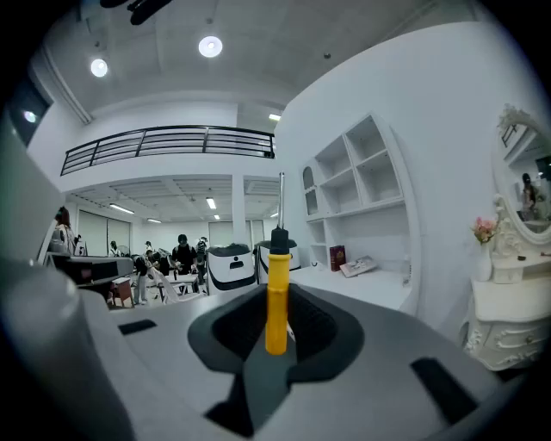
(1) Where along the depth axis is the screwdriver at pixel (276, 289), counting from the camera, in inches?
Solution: I'd say 4 in.
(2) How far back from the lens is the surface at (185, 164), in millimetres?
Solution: About 2151 mm.
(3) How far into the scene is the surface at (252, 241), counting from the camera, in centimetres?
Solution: It's roughly 555 cm from the lens.
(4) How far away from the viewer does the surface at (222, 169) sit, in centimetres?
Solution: About 242 cm.
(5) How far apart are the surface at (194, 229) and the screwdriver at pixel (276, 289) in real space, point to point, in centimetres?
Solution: Approximately 666 cm.
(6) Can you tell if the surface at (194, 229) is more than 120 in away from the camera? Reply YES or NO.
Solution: YES
